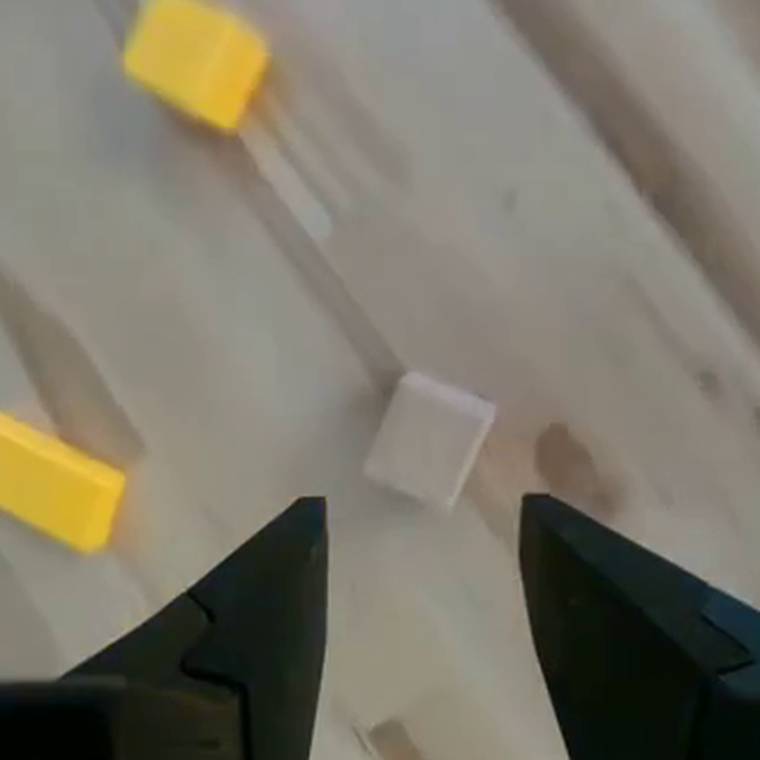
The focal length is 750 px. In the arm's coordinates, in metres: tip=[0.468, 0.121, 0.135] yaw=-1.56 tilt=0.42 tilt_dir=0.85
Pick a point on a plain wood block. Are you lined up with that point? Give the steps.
Plain wood block: at (435, 426)
Spot straight below the gripper: (527, 423)
Error right in the picture ≈ -0.028 m
Error up in the picture ≈ -0.002 m
Picture right, in the arm's axes = (cos(yaw), sin(yaw)) = (cos(-1.56), sin(-1.56)) = (0.011, -1.000)
Picture up, in the arm's axes = (-sin(yaw), cos(yaw)) = (1.000, 0.011)
Move = error right * picture right + error up * picture up = -0.028 * (0.011, -1.000) + (-0.002) * (1.000, 0.011) = (-0.002, 0.028) m
Target = tip + move = (0.468, 0.121) + (-0.002, 0.028) = (0.466, 0.149) m
Length of the move = sqrt((-0.002)^2 + 0.028^2) = 0.028 m
Lined up (within 0.02 m)? 0.028 >= 0.02, so no
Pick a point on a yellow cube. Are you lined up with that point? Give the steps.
Yellow cube: at (195, 49)
Spot straight below the gripper: (527, 423)
Error right in the picture ≈ -0.096 m
Error up in the picture ≈ 0.112 m
Picture right, in the arm's axes = (cos(yaw), sin(yaw)) = (cos(-1.56), sin(-1.56)) = (0.011, -1.000)
Picture up, in the arm's axes = (-sin(yaw), cos(yaw)) = (1.000, 0.011)
Move = error right * picture right + error up * picture up = -0.096 * (0.011, -1.000) + 0.112 * (1.000, 0.011) = (0.111, 0.097) m
Target = tip + move = (0.468, 0.121) + (0.111, 0.097) = (0.579, 0.218) m
Length of the move = sqrt(0.111^2 + 0.097^2) = 0.147 m
Lined up (within 0.02 m)? 0.147 >= 0.02, so no
